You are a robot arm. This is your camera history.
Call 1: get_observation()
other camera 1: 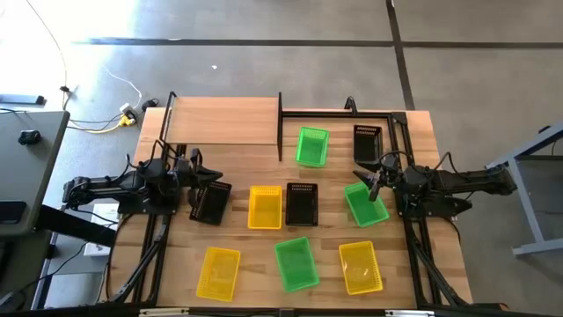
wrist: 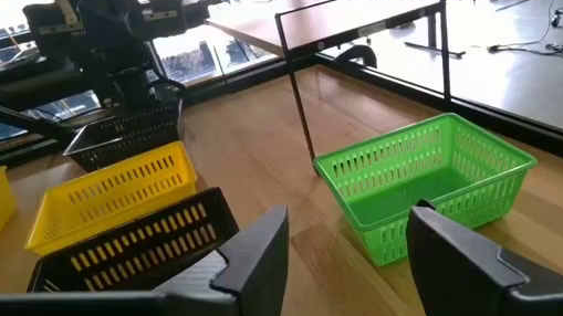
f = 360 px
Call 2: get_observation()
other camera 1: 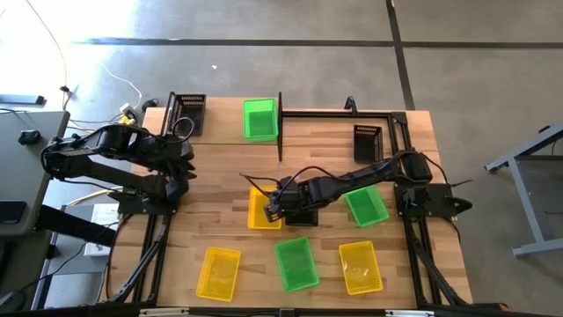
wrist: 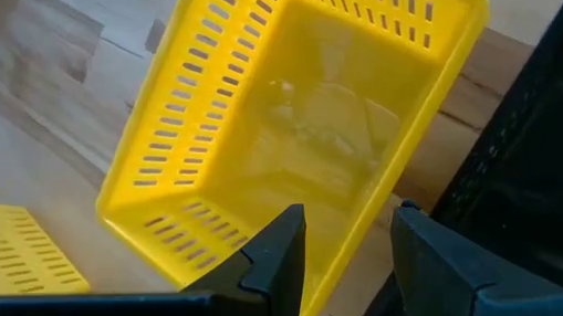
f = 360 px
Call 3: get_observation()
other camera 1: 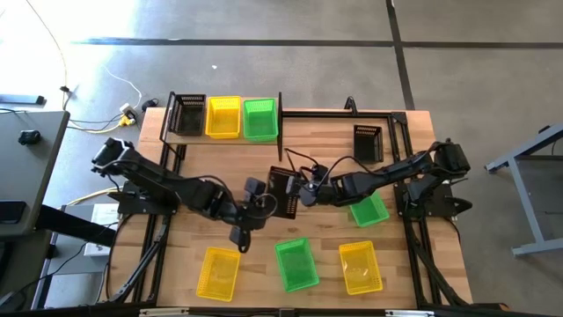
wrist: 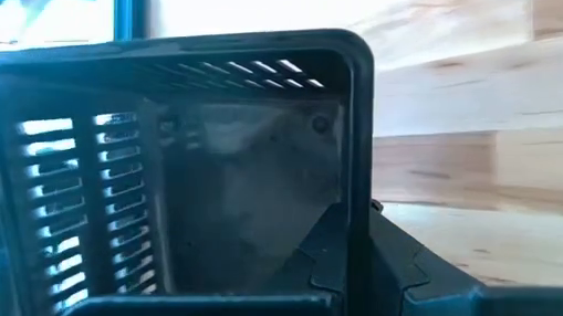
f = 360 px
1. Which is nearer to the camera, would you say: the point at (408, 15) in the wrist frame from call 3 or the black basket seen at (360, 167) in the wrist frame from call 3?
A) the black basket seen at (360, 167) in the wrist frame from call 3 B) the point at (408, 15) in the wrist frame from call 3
A
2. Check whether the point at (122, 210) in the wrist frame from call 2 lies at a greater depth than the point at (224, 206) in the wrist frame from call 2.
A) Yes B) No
B
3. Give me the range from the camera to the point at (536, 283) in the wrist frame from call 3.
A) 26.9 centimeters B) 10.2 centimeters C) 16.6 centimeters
C
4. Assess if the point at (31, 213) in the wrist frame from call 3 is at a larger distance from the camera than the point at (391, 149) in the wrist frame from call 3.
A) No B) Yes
A
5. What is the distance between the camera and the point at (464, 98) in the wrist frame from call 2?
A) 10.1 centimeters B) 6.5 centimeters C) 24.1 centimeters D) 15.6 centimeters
D
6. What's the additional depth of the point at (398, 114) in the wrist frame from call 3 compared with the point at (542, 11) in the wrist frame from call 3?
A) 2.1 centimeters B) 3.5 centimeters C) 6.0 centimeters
C
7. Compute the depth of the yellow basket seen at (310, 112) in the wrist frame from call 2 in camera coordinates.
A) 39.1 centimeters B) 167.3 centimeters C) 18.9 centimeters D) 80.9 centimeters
C
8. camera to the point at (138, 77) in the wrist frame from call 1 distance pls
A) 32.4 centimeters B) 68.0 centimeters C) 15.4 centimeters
B
